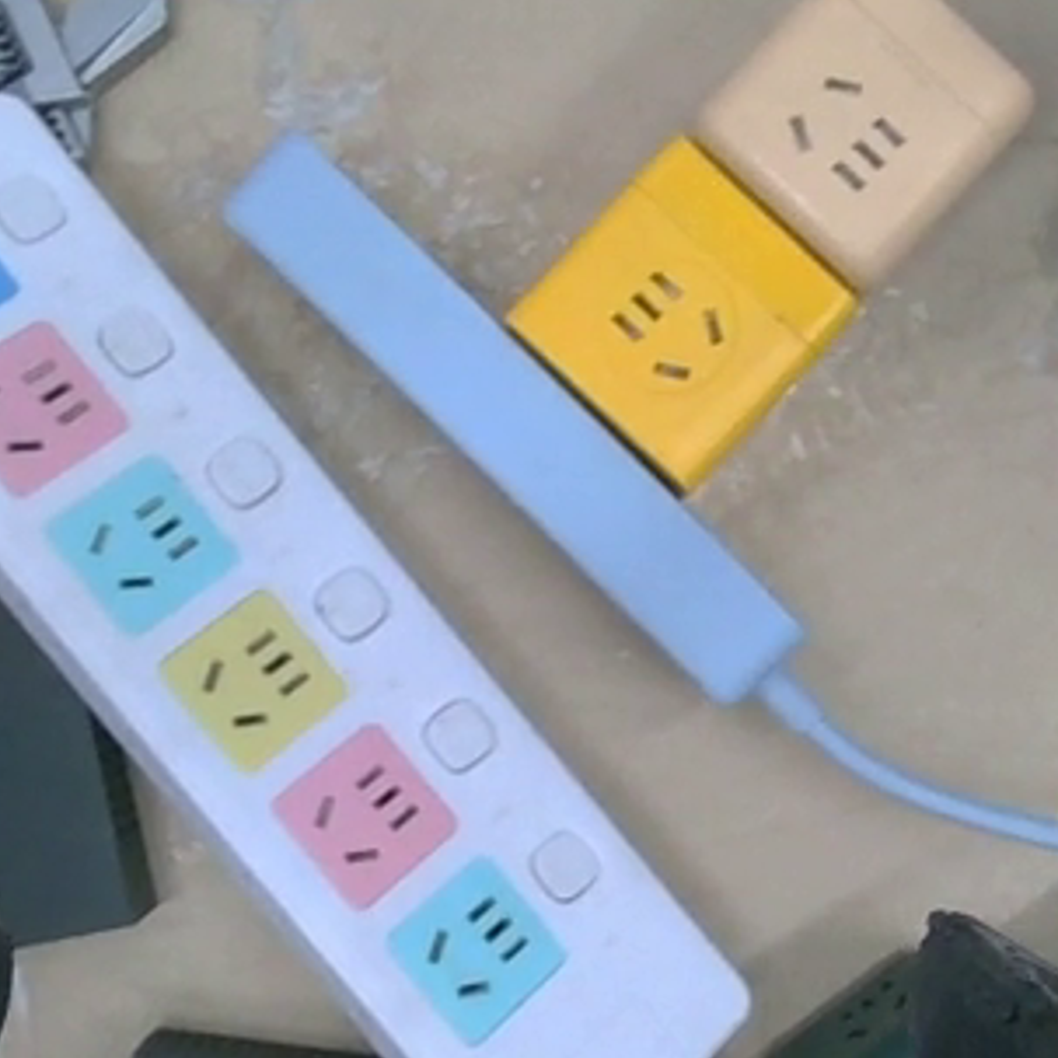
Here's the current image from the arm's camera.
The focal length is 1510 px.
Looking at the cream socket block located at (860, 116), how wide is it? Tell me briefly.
Just about 5.4 cm.
